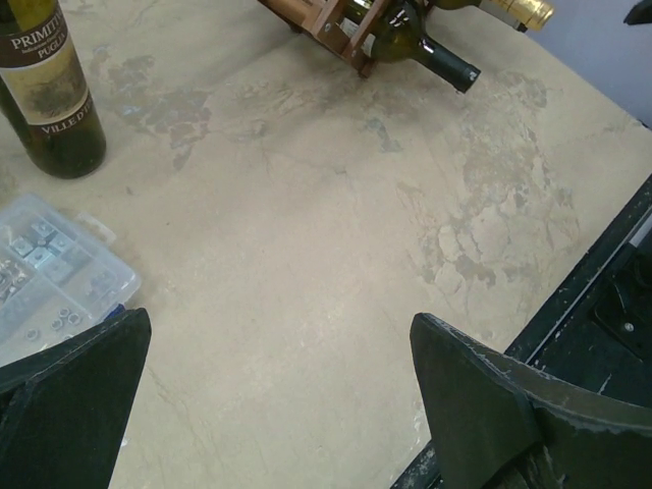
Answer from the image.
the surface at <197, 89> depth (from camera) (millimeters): 516
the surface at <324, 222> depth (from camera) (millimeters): 472
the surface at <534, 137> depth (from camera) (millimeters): 600
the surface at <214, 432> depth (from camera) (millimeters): 359
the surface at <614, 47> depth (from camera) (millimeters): 679
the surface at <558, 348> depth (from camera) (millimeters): 462
